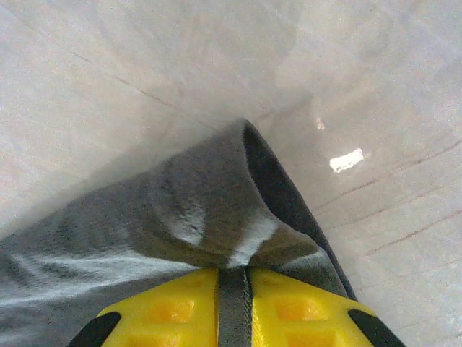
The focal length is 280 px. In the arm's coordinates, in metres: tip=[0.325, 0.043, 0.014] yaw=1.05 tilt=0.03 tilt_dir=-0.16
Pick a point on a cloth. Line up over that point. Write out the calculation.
Cloth: pixel (220, 205)
Going straight down, the gripper lands at: (232, 281)
Error right in the picture ≈ -0.004 m
Error up in the picture ≈ 0.030 m
Picture right, in the arm's axes = (cos(yaw), sin(yaw)) = (cos(1.05), sin(1.05)) = (0.498, 0.867)
Picture up, in the arm's axes = (-sin(yaw), cos(yaw)) = (-0.867, 0.498)
Move = error right × picture right + error up × picture up = -0.004 × (0.498, 0.867) + 0.030 × (-0.867, 0.498) = (-0.028, 0.011) m
Target = tip + move = (0.325, 0.043) + (-0.028, 0.011) = (0.297, 0.054) m
Length of the move = √((-0.028)² + 0.011²) = 0.030 m
Lined up before moving (within 0.02 m)? 0.030 ≥ 0.02, so no
